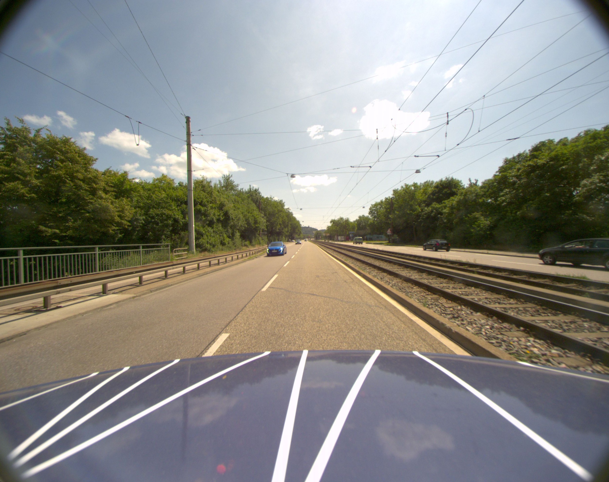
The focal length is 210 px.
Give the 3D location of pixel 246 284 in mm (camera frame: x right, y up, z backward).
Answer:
(-2267, -1569, -8210)

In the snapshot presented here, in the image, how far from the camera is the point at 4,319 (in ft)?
15.3

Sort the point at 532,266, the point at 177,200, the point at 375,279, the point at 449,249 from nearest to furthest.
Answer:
1. the point at 375,279
2. the point at 532,266
3. the point at 177,200
4. the point at 449,249

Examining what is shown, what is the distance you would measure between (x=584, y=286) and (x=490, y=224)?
79.9 feet

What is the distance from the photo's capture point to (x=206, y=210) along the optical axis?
2189cm

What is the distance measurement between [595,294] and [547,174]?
944 inches

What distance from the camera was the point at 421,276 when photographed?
884 centimetres

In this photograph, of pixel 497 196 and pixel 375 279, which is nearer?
pixel 375 279

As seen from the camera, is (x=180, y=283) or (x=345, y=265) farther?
(x=345, y=265)

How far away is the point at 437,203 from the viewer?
46106 millimetres

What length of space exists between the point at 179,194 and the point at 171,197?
1.63 metres

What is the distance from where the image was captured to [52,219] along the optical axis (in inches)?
445

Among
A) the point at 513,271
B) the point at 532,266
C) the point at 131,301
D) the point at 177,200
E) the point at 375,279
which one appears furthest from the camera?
the point at 177,200

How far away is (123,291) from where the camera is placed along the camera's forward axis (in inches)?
282

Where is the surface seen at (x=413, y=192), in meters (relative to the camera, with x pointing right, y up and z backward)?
(24.48, 11.46, -48.55)

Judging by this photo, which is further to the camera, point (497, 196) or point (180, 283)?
point (497, 196)

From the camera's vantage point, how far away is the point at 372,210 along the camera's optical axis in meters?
75.1

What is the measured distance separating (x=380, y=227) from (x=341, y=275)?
6008 centimetres

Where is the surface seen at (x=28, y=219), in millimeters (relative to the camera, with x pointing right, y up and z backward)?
(-13485, 1139, -10385)

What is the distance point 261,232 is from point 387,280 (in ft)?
160

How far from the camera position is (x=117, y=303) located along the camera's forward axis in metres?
5.83

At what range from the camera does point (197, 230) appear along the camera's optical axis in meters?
20.0

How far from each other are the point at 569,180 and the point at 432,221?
67.6 feet
